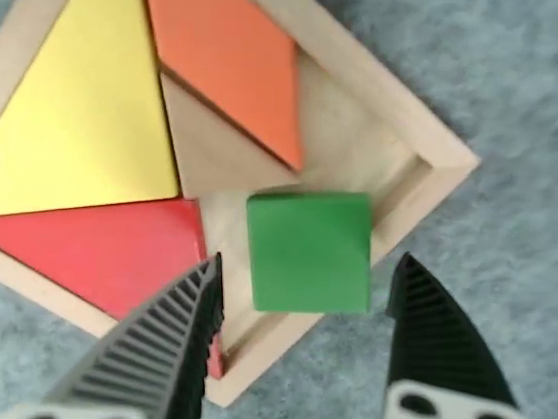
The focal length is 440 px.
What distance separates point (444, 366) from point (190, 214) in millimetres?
84

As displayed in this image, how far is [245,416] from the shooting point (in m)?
0.17

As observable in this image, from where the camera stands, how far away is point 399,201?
13.7 cm

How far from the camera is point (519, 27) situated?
0.11 meters

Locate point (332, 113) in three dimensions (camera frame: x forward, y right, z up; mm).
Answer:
(127, 15, 28)

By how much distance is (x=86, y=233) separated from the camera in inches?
5.54

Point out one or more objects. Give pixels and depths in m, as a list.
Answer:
- square wooden tray (426,143): 0.128 m
- green square (310,252): 0.137 m
- yellow triangle (88,121): 0.124 m
- orange parallelogram (228,56): 0.116 m
- red triangle (98,252): 0.144 m

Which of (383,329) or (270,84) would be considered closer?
(270,84)

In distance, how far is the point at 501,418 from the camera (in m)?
0.07

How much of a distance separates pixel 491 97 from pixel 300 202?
59mm

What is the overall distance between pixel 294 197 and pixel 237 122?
28 millimetres

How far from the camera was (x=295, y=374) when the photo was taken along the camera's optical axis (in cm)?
16.9

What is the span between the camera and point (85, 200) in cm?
13.4

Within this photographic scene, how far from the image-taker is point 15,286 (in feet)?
0.49

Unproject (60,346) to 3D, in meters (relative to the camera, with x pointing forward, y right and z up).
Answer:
(0.166, -0.083, -0.052)

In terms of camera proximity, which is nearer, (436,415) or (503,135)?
(436,415)

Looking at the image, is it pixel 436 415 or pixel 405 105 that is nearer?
pixel 436 415

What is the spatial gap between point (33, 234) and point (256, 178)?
76 mm
